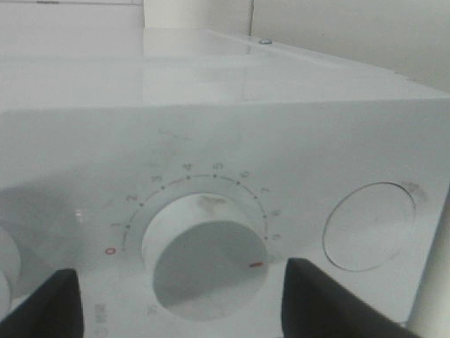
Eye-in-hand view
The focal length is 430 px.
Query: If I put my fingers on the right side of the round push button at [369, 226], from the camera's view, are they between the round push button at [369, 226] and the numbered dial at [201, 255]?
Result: no
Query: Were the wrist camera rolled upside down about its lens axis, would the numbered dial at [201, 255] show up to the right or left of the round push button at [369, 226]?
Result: right
